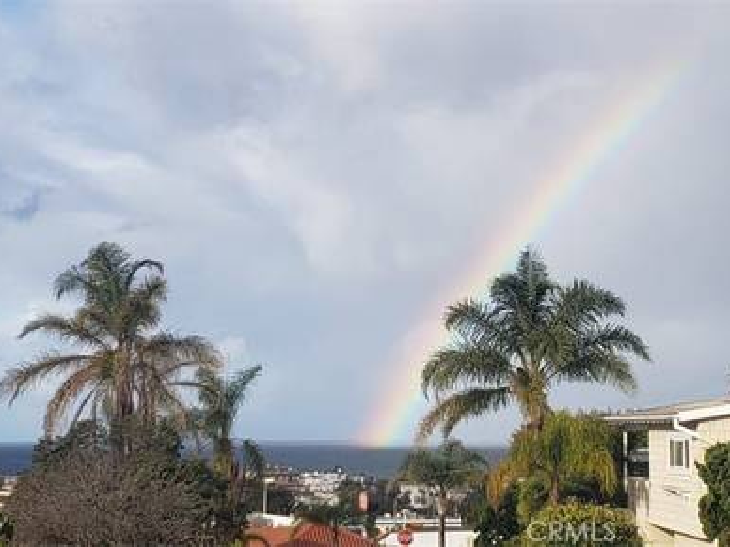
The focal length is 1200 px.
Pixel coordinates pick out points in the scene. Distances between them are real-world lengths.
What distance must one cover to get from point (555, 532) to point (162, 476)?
732 cm

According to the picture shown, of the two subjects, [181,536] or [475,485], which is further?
[475,485]

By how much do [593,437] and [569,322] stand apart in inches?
116

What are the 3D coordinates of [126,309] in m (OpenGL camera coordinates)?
(-5.26, -0.79, -26.51)

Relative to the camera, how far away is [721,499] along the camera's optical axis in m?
21.0

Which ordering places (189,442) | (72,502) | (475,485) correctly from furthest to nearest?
(475,485)
(189,442)
(72,502)

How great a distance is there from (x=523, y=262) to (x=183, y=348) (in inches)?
320

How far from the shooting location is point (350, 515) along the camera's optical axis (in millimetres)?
24173

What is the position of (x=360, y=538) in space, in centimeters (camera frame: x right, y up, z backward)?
(-14, -801, -3613)

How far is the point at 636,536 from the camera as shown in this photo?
22.7m

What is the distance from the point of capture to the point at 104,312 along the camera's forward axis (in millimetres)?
26715

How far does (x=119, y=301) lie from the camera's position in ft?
87.4

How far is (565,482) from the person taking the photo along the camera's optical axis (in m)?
26.6

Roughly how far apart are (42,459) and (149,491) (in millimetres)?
4356

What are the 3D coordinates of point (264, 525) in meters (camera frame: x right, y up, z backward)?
(-3.40, -8.51, -40.42)

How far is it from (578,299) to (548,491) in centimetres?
437

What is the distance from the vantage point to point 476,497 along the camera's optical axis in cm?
3655

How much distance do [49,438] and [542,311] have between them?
1126cm

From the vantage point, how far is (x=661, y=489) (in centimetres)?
2766

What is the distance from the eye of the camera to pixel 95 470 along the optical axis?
20287mm

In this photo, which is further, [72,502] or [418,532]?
[418,532]

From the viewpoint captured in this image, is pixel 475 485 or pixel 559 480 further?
pixel 475 485

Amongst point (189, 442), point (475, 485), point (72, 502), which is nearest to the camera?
point (72, 502)
